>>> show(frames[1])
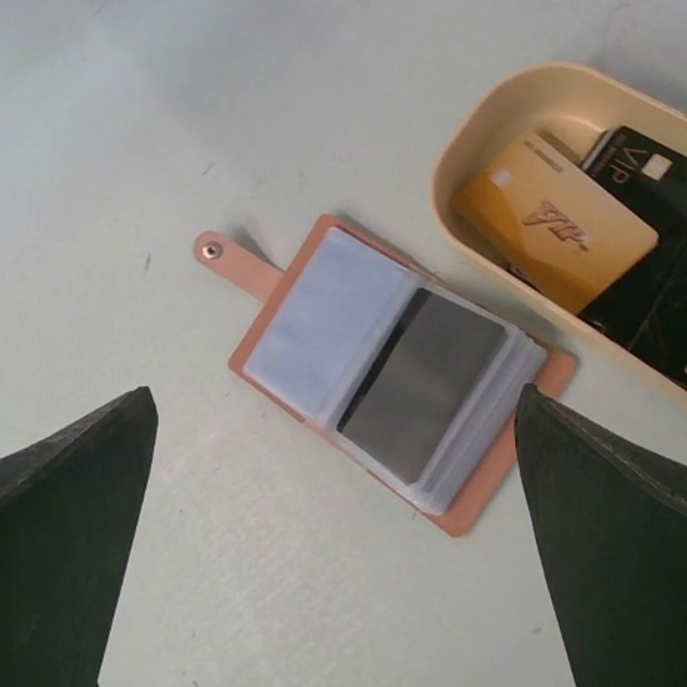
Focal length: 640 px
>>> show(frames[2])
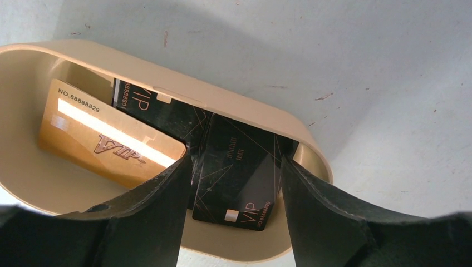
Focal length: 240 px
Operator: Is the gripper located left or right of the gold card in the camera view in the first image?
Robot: Left
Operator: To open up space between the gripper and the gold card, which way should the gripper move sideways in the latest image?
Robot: Right
